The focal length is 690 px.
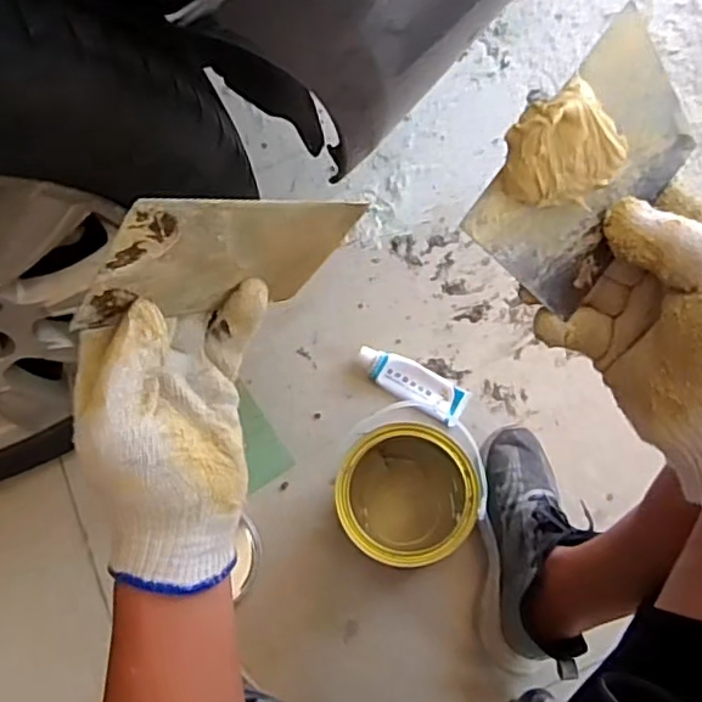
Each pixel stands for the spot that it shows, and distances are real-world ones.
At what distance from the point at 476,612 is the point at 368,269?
1.585 feet

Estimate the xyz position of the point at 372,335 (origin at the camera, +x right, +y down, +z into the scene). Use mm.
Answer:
(31, -21, 964)

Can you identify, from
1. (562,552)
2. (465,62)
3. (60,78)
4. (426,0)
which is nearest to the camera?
(60,78)

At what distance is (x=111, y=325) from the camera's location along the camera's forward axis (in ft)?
1.105

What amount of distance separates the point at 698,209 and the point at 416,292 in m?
0.658

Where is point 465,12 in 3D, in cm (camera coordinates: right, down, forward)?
(9.3, -27.5, 57.9)

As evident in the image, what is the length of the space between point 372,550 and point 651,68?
0.541m

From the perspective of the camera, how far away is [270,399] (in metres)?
0.945

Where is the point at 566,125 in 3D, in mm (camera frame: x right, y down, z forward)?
(88, -92, 288)

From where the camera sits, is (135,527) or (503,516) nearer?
(135,527)

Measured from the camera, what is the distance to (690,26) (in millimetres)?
1097

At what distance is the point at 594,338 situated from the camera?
1.180 ft

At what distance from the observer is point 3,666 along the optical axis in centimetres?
92.3

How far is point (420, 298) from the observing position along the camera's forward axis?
98.6cm

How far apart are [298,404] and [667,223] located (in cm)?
67.0

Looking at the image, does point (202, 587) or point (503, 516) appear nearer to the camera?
point (202, 587)

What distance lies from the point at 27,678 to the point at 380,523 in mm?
537

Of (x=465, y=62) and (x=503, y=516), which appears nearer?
(x=503, y=516)

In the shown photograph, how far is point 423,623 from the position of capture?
82.7 cm

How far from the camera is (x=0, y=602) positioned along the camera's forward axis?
0.933 metres

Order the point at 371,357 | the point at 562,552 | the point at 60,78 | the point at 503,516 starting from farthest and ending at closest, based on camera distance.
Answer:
the point at 371,357
the point at 503,516
the point at 562,552
the point at 60,78

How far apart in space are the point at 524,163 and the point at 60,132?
32.1 centimetres

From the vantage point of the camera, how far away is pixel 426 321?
973 mm
